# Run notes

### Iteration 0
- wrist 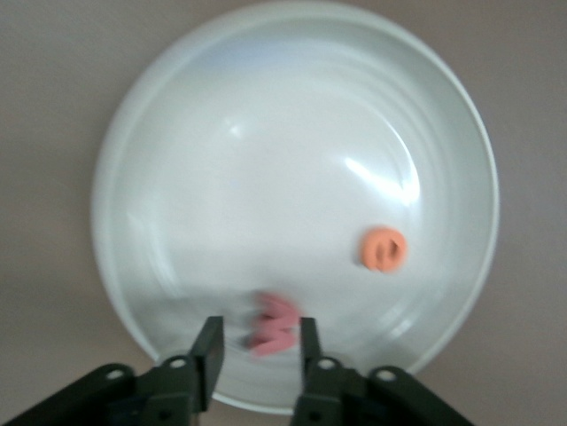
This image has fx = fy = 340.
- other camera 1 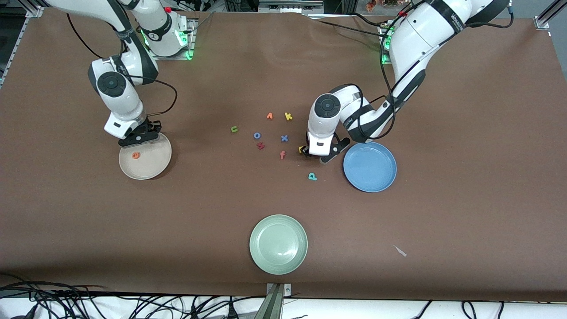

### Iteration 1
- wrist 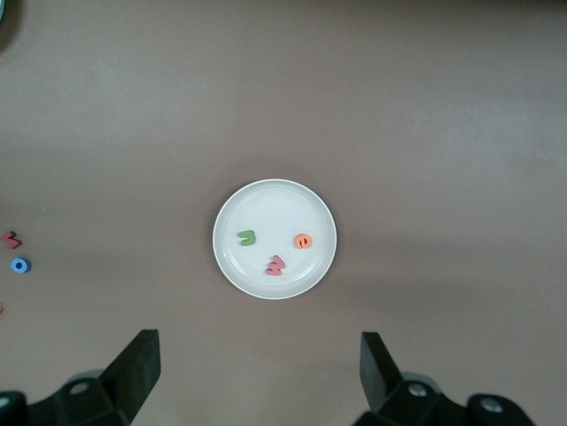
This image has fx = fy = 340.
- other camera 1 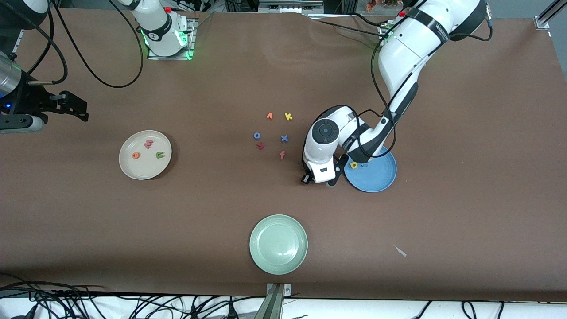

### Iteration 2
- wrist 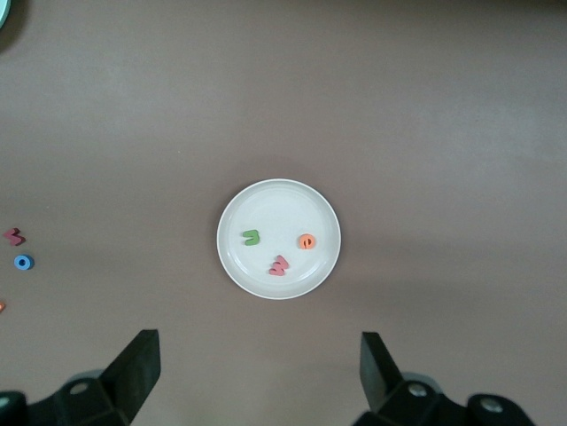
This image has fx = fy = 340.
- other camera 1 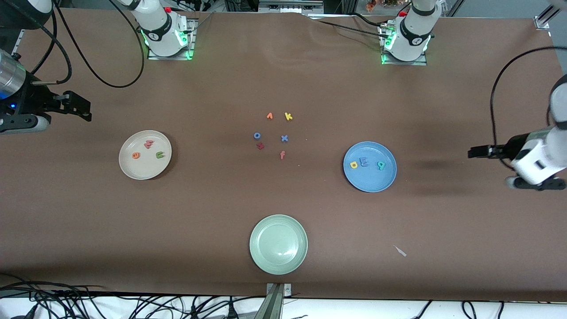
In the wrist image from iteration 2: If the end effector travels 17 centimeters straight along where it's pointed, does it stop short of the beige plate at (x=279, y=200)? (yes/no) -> Yes
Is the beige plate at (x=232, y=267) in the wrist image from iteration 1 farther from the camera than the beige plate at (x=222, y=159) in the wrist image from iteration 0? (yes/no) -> Yes
